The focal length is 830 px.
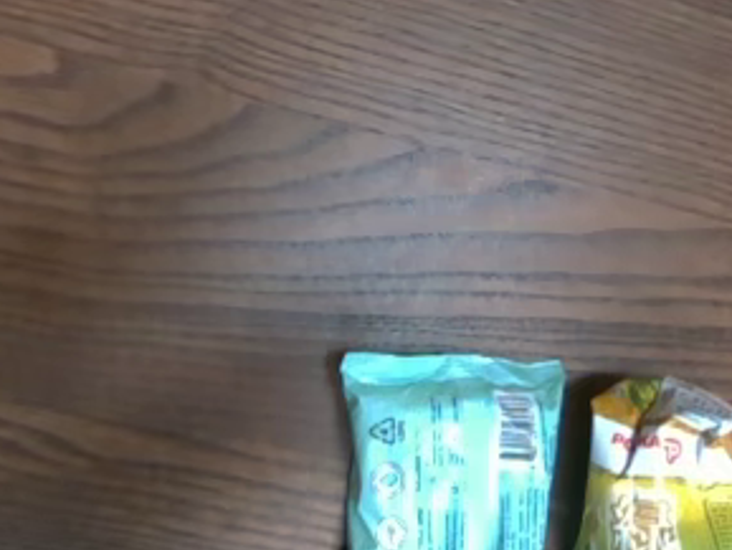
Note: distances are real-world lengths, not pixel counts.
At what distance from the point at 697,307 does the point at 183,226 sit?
0.666 feet

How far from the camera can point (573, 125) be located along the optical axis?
0.317 metres

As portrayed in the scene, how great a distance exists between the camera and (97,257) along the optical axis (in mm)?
292

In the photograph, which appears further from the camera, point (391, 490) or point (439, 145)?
point (439, 145)

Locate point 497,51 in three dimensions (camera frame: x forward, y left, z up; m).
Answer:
(0.312, -0.050, 0.085)

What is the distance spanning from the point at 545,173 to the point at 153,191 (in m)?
0.146

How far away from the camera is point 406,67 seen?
1.007 ft

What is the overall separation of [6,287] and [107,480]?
0.076m

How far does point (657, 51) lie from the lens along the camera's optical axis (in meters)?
0.322

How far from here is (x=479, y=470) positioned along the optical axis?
0.285 meters

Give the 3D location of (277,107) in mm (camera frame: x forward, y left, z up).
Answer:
(300, 32, 60)

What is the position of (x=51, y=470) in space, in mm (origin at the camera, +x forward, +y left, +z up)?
(290, 110, -68)

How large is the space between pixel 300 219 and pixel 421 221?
4.5cm

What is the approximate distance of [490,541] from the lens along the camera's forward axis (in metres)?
0.284

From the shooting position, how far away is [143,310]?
0.964 ft

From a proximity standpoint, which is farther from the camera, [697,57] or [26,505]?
[697,57]

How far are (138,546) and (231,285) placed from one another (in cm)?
9.9

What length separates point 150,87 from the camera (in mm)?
293

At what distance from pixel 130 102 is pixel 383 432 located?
0.145 metres

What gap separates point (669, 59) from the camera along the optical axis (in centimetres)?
32.3

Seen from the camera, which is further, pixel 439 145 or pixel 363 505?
pixel 439 145
